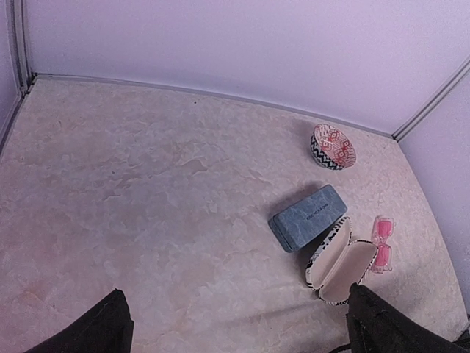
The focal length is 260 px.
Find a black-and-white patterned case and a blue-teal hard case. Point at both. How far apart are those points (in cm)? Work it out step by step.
Black-and-white patterned case: pixel (344, 261), depth ~ 42.0 cm
Blue-teal hard case: pixel (308, 218), depth ~ 41.7 cm
Gap across the image ~ 10.9 cm
Depth gap = 42.0 - 41.7 = 0.3 cm
Distance = sqrt(gap across the image**2 + depth gap**2) = sqrt(10.9**2 + 0.3**2) = 10.9 cm
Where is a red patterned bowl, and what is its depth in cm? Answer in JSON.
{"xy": [333, 146], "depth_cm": 58.3}
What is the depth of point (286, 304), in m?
0.353
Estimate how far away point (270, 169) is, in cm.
49.3
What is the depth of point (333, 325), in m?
0.356
